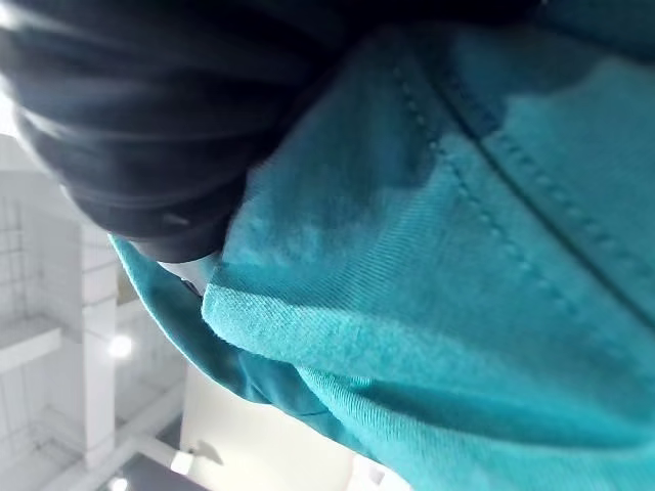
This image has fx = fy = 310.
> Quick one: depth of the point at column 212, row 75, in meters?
approximately 0.049 m
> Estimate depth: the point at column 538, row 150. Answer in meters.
approximately 0.051 m
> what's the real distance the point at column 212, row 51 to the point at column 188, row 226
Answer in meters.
approximately 0.033 m
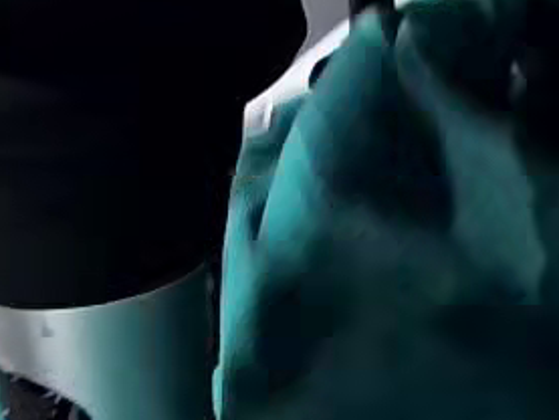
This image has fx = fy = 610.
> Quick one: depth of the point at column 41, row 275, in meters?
approximately 0.068 m
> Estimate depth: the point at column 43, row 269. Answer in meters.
approximately 0.068 m
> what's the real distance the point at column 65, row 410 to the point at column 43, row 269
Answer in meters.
approximately 0.019 m
